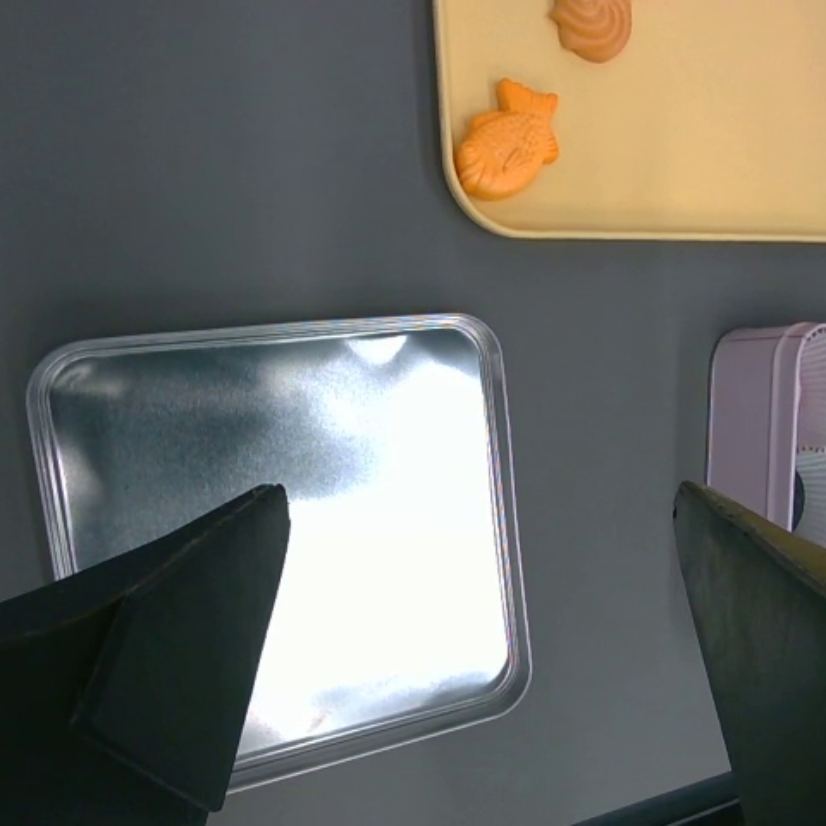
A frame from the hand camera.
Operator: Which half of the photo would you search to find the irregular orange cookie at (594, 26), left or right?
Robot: right
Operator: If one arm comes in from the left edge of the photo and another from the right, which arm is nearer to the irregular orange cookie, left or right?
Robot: right
